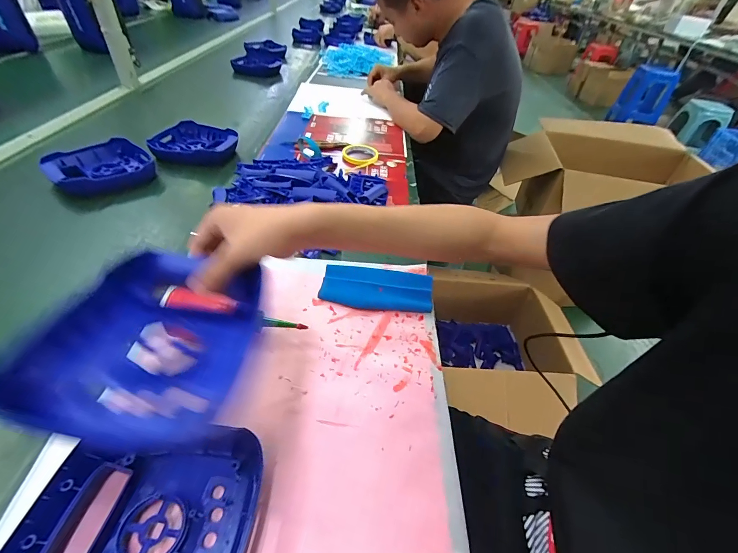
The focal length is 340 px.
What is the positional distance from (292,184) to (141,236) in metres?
0.289

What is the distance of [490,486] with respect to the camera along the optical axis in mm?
489

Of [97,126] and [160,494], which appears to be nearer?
[160,494]

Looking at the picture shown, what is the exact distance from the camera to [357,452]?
1.190ft

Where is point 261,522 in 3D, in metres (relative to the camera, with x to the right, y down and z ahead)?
(-0.100, 0.228, 0.313)

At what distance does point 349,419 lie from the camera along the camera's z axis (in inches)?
15.30

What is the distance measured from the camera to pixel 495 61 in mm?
905

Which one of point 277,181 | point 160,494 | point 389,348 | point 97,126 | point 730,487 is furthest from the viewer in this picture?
point 97,126

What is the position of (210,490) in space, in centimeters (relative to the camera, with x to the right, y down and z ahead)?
(-15.3, 20.5, 32.4)

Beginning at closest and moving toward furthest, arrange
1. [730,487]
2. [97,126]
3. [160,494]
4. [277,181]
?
1. [730,487]
2. [160,494]
3. [277,181]
4. [97,126]

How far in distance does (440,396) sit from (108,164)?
84.8 centimetres

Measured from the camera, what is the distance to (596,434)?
316 mm

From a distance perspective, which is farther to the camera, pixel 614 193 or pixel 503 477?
pixel 614 193

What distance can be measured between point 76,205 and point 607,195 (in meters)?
1.503

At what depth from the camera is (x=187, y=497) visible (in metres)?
0.316

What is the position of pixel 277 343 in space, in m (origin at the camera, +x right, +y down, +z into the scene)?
(-0.122, 0.090, 0.450)

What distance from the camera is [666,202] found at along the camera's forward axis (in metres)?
0.235

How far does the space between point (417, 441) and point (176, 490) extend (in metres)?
0.242

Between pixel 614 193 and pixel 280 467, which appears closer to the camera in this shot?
pixel 280 467

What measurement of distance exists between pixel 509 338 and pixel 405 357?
3.455ft

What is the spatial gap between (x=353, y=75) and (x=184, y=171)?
91.2cm

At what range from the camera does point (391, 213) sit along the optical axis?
362mm

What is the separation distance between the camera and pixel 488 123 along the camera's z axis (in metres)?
1.015
